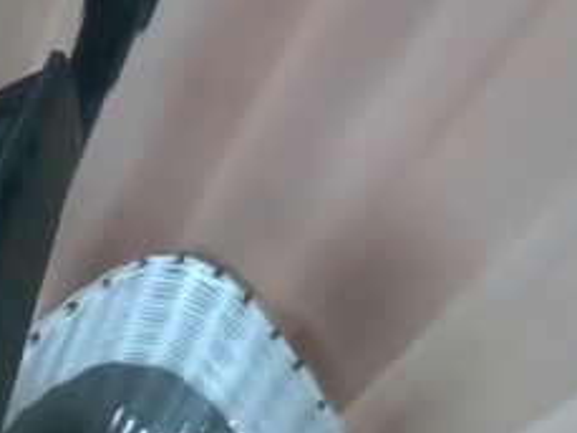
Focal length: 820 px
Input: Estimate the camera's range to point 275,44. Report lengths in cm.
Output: 65.9
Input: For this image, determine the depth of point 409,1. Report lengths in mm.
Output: 604
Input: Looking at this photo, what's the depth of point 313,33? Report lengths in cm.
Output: 64.5
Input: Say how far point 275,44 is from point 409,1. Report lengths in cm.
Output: 11.7
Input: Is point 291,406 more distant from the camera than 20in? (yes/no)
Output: Yes.
